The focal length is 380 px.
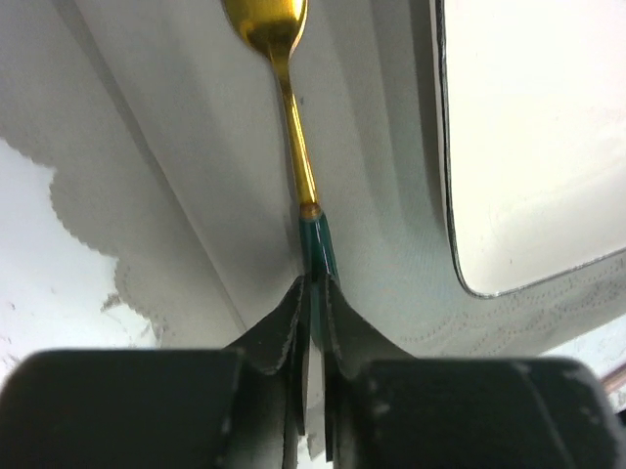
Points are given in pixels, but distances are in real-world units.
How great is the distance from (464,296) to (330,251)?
0.282 ft

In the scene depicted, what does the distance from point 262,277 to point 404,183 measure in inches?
2.68

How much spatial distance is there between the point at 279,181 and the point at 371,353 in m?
0.075

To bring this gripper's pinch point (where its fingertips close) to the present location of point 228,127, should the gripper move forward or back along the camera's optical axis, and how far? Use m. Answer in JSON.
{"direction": "back", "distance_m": 0.027}

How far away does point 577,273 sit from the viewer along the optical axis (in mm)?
208

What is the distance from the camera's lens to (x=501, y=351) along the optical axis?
22.7 centimetres

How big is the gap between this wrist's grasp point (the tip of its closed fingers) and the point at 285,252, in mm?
17

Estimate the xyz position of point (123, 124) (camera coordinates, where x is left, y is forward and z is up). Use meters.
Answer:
(0.059, 0.116, 0.034)

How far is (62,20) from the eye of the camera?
0.327 feet

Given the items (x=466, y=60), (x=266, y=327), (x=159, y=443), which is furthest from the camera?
(x=466, y=60)

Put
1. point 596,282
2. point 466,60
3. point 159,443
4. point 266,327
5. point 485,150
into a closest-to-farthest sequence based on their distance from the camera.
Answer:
point 159,443
point 266,327
point 466,60
point 485,150
point 596,282

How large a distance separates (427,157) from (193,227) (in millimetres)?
91

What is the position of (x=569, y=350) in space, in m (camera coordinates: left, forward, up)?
(-0.178, 0.269, -0.081)

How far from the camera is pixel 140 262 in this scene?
0.144 meters

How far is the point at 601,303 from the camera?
0.227 meters

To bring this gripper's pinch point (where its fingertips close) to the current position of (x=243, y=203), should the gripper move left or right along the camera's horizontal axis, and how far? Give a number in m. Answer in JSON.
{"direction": "left", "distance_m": 0.025}

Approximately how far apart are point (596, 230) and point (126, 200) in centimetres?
18.6

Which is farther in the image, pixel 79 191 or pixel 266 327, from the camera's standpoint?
pixel 79 191

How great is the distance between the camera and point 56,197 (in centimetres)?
12.4

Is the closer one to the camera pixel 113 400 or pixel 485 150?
pixel 113 400

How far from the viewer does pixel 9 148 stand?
4.47 inches

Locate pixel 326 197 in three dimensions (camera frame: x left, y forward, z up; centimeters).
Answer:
(-0.3, 14.4, 1.4)

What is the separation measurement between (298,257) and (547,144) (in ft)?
0.347

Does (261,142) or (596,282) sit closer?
(261,142)

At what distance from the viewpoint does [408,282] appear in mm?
179

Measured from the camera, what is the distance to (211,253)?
146mm

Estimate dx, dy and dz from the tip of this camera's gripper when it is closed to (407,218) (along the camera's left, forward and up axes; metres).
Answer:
(-0.038, 0.010, 0.026)
